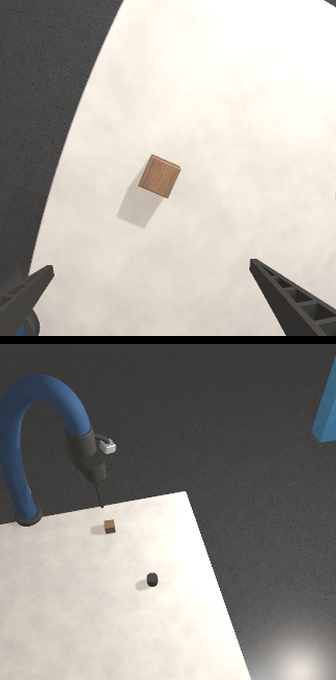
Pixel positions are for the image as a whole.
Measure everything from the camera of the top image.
- Shift the hand to face the block: how much over and up or down?
- To center the block on the tool axis, the gripper moves 0.4 cm to the right and 3.5 cm up.
- Quick check: fingertips to the block, along the approach axis, how far?
- Counting only the direction the gripper points, the block is ahead of the jaw tips by 14.7 cm.
